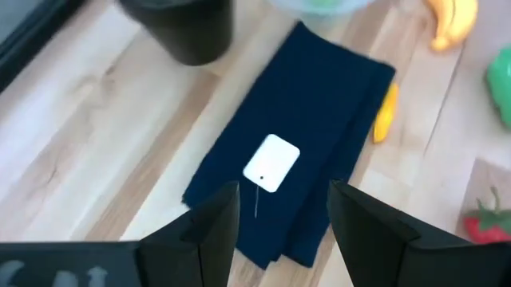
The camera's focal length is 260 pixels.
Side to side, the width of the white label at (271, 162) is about 3.5 centimeters.
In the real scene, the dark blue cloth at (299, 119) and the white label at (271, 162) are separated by 5.3 centimeters, point to point.
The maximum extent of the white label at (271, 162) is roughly 5.0 centimeters.
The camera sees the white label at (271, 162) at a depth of 24.3 centimeters.
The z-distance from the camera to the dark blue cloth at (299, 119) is 25.7 centimeters.
